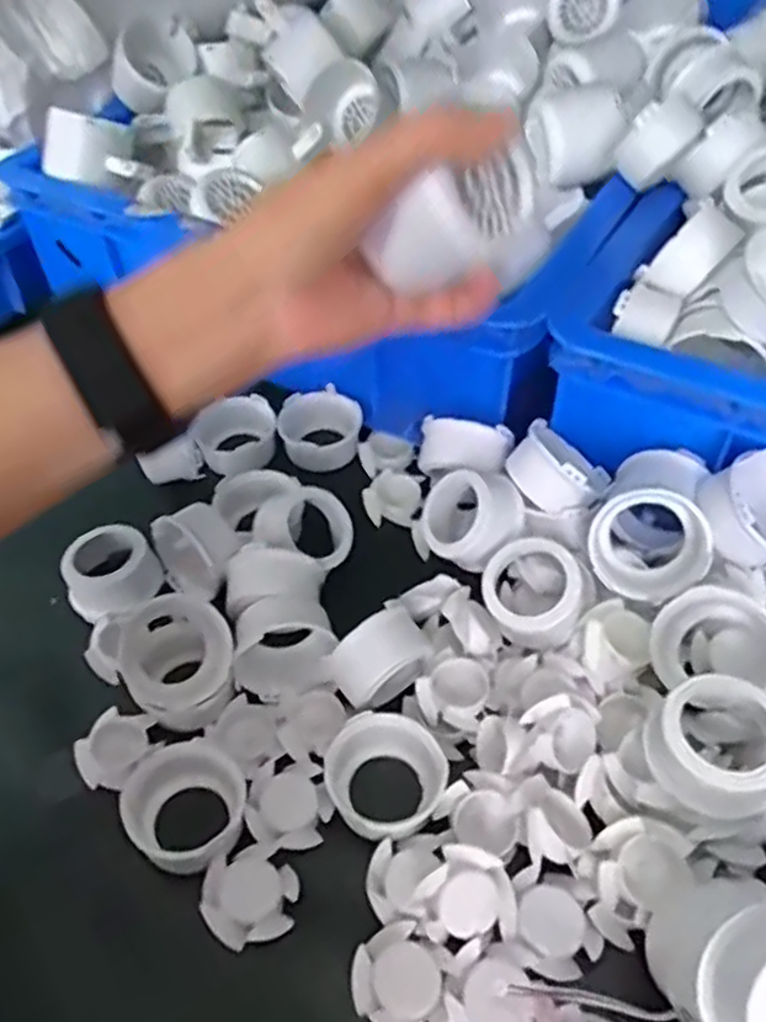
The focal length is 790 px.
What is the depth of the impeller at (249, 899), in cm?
33.9
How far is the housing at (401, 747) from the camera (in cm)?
36.8
